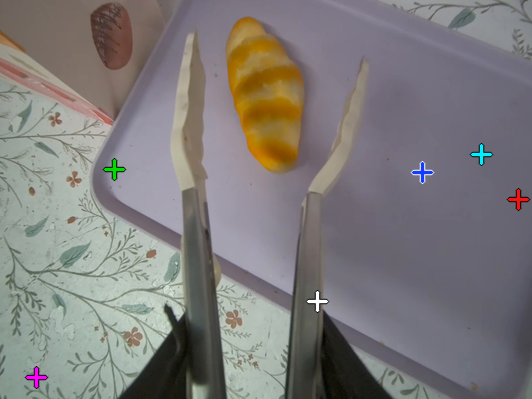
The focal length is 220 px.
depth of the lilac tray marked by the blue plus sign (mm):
203
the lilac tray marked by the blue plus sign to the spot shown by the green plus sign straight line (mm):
280
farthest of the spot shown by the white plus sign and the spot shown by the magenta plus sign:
spot shown by the magenta plus sign
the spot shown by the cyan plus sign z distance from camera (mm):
205
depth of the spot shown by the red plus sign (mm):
201
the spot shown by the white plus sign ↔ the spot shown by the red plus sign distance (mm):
236
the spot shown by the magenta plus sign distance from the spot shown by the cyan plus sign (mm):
428
